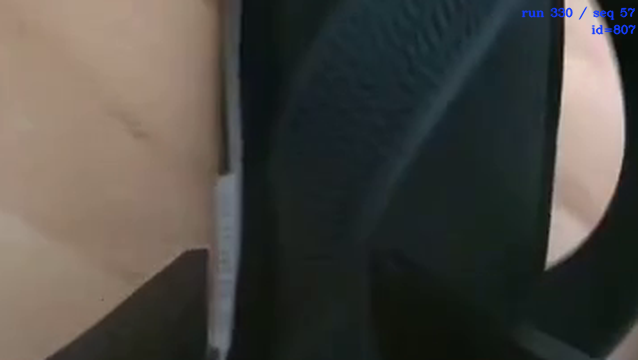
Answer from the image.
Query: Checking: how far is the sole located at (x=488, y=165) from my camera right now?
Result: 14.6 cm, roughly.
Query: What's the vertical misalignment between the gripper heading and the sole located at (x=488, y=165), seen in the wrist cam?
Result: 0.5 cm up in the tool frame.
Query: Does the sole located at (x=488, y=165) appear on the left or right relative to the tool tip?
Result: Right, that's it.
